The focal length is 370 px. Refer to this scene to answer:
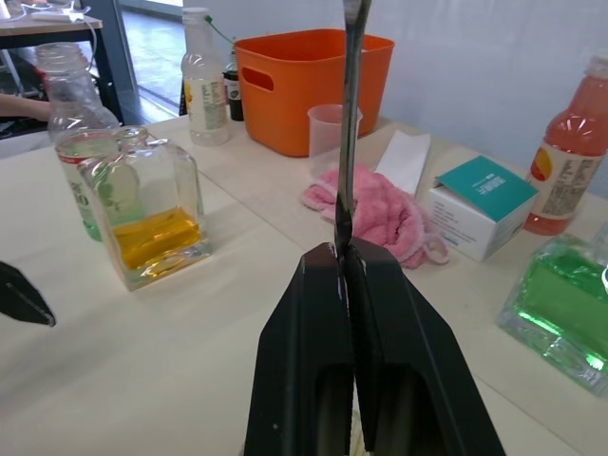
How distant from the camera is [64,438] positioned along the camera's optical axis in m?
0.24

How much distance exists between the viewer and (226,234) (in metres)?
0.42

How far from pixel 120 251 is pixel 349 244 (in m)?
0.30

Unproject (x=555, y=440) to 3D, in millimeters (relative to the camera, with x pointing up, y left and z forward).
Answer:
(-150, -174, 255)

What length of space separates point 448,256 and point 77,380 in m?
0.36

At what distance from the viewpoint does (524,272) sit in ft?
1.01

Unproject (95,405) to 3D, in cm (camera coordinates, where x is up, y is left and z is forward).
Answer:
(-12.9, 14.8, 26.2)

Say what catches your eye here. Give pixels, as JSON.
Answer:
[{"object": "long spoon", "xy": [349, 123]}]

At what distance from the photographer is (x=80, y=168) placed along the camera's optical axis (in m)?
0.31

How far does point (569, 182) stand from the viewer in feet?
1.33

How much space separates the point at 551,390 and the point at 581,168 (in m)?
0.24

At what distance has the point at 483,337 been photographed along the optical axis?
32.3 cm

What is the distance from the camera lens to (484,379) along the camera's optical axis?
0.29 metres

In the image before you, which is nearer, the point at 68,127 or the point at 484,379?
the point at 484,379

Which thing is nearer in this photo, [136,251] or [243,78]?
[136,251]

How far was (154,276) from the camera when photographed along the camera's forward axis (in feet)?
1.18

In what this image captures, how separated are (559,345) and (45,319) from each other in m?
0.36

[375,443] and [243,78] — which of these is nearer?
[375,443]
